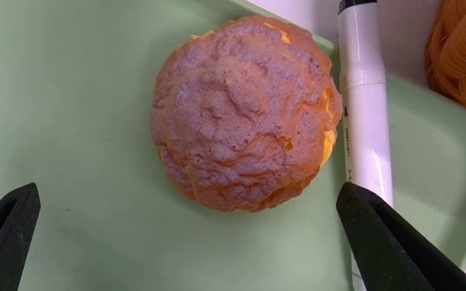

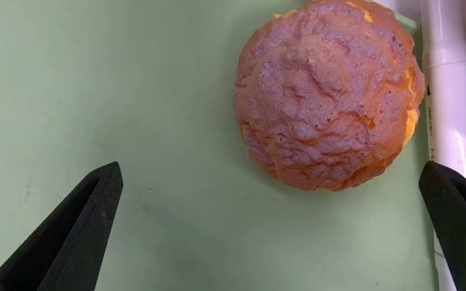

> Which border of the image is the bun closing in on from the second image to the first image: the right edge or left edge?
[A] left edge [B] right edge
A
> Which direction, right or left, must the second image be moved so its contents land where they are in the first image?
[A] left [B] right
A
